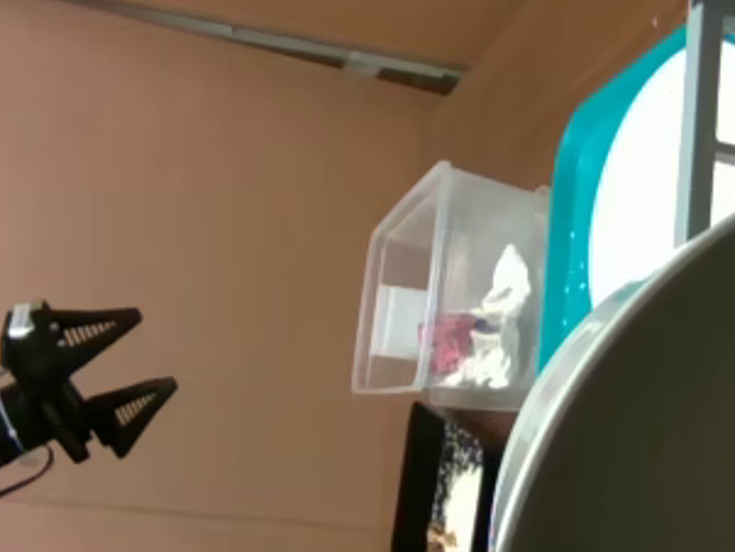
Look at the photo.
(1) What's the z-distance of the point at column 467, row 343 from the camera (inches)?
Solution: 27.9in
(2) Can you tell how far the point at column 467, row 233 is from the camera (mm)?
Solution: 709mm
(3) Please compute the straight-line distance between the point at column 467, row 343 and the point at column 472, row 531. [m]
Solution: 0.180m
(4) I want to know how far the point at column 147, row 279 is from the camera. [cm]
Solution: 116.4cm
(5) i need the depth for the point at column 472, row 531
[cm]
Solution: 72.7cm
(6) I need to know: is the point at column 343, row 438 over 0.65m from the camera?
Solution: yes
